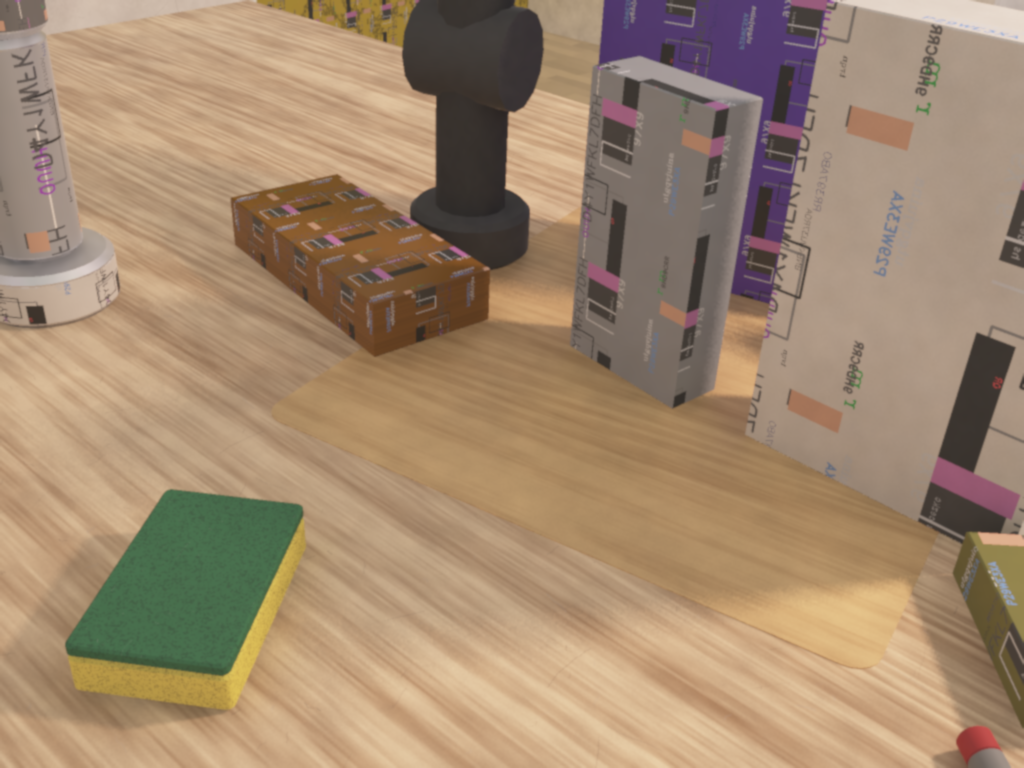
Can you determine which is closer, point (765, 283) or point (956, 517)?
point (956, 517)

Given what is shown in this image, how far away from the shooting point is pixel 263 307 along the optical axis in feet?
2.301

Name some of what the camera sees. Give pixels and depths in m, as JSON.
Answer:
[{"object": "sponge", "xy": [189, 600], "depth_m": 0.437}, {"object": "can", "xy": [60, 286], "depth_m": 0.654}]

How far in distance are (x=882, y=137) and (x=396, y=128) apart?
1.979ft

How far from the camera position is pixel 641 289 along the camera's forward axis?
606mm

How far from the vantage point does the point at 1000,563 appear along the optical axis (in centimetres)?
47.7

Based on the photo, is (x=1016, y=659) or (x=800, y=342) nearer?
(x=1016, y=659)

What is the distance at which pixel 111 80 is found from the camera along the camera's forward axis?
1.089m

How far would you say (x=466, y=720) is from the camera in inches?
16.70

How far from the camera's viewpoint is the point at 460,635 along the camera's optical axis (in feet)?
1.518

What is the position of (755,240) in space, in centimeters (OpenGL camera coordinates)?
(16.1, 9.5, -71.7)

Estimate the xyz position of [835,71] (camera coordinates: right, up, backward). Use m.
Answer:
(0.145, 0.140, -0.484)

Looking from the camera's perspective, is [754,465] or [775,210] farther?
[775,210]

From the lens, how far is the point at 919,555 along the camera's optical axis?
519 millimetres

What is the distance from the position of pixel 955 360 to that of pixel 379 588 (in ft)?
0.921

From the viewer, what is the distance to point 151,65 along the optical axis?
1138mm

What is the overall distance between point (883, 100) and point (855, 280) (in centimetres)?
8.6

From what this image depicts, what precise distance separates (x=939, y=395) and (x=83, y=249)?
510 mm
